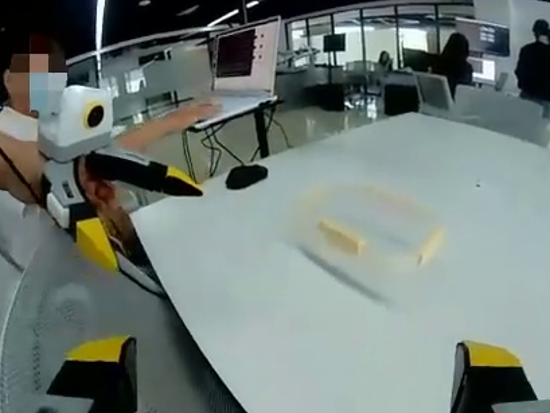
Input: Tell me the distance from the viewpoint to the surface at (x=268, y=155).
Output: Somewhere near 1.032 m.
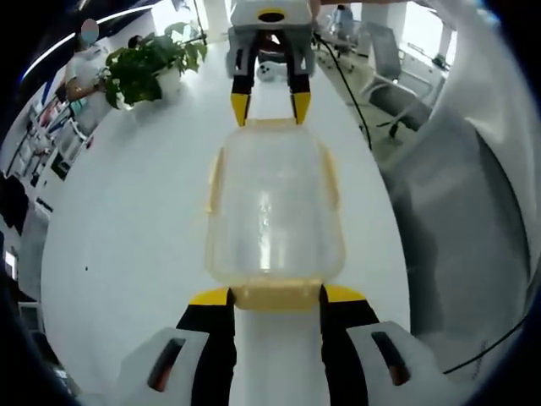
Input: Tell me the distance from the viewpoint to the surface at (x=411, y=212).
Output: Somewhere near 0.223 m.
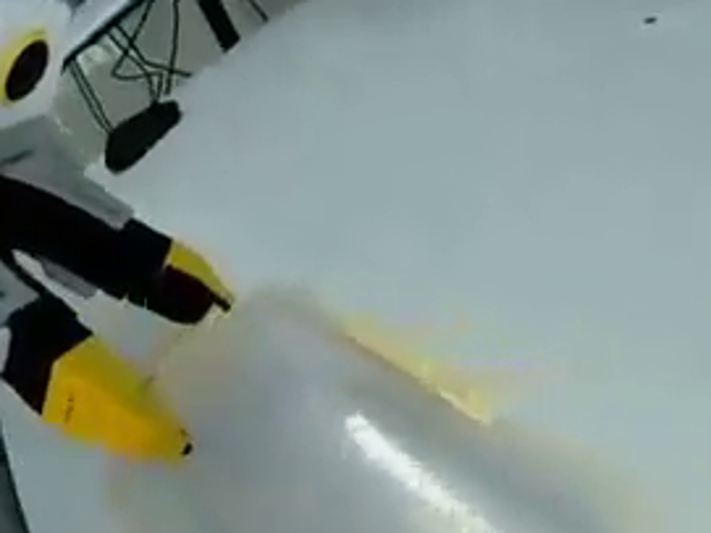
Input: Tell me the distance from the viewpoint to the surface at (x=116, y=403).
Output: Somewhere near 0.155 m.
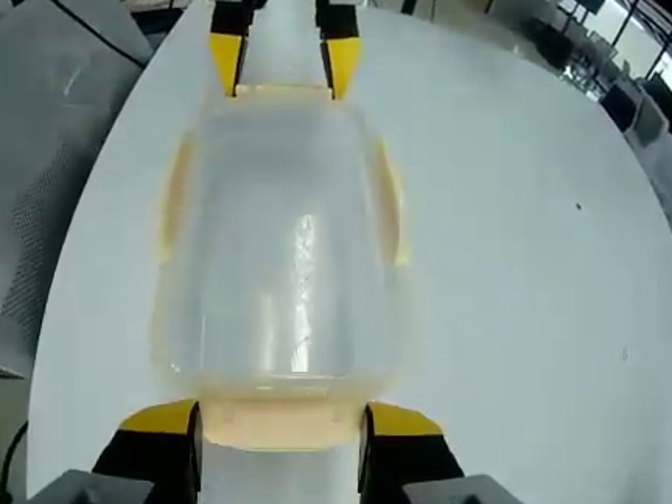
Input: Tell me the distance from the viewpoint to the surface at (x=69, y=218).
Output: Somewhere near 0.235 m.
